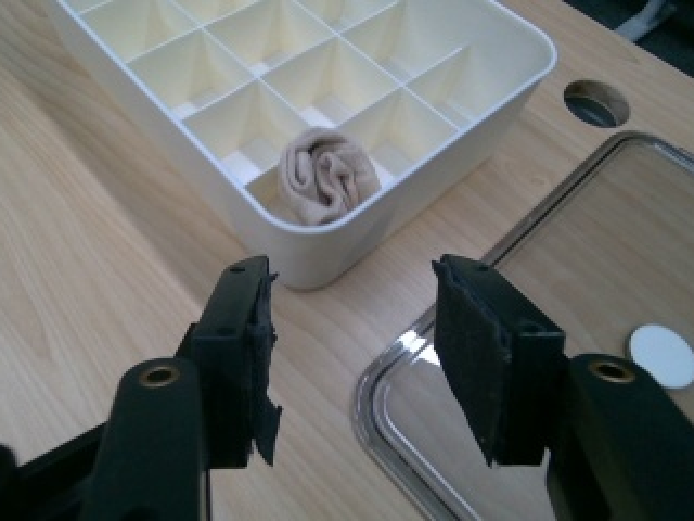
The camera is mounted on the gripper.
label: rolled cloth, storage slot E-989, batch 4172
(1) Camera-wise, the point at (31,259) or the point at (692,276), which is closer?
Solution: point at (31,259)
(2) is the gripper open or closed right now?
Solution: it's open
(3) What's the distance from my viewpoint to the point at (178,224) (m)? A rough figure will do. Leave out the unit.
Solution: 0.28
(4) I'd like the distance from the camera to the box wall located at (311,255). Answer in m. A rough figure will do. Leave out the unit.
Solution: 0.22
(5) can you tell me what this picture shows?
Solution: a black gripper is held over a wood-look table with a white divided box holding a rolled-up beige cloth, and a clear tray or lid with a white disc on the right.
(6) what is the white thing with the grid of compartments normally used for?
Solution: it's used for keeping small items sorted and separated.
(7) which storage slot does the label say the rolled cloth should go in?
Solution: the label says it goes in storage slot E-989.
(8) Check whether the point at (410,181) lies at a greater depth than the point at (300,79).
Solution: nope
